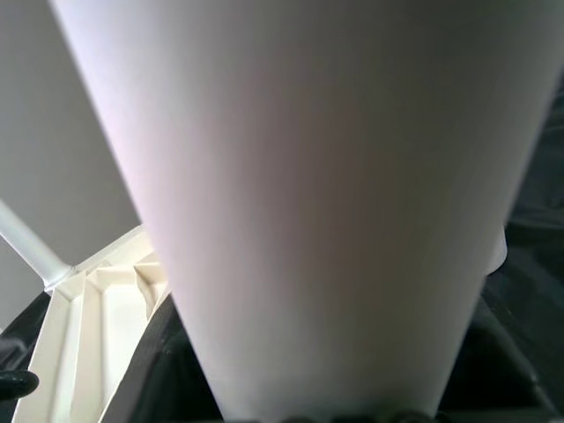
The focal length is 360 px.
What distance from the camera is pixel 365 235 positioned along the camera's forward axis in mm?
46

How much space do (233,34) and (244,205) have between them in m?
0.02

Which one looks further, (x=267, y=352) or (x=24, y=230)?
(x=24, y=230)

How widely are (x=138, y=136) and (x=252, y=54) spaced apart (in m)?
0.02

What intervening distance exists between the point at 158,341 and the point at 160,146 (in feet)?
0.12

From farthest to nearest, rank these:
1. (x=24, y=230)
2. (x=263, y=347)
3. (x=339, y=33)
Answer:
(x=24, y=230) > (x=263, y=347) > (x=339, y=33)

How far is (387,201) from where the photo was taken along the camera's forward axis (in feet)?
0.14

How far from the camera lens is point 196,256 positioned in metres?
0.05

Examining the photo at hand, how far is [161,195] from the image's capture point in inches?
1.92

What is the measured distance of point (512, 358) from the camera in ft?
0.20

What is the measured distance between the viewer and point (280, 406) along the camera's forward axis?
0.205 feet

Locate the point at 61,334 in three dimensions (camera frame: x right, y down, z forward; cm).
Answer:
(-22.2, 12.8, 35.7)

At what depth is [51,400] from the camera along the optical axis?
0.28 m

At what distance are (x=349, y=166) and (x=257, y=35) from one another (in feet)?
0.06

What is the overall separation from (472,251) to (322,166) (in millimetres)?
29

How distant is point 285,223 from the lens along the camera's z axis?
0.147 ft

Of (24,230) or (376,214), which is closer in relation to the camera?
(376,214)

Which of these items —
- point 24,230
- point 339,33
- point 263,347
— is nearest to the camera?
point 339,33

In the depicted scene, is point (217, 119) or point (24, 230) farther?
point (24, 230)

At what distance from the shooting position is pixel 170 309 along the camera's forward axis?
0.221ft

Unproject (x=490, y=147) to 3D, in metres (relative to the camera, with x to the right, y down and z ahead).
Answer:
(0.026, -0.007, 0.044)

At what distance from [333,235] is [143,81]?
0.03m

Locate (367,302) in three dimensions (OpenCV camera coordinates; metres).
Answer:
(0.012, 0.014, 0.052)
